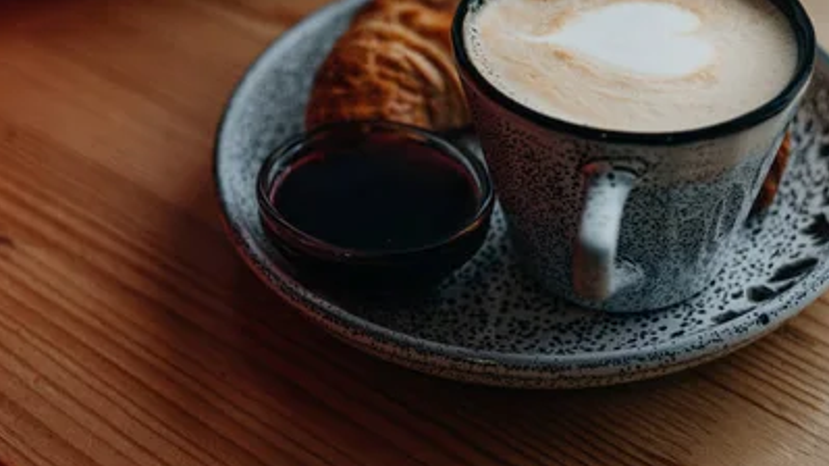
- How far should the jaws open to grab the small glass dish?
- 6.1 cm
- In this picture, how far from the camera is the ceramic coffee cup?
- 42.0 cm
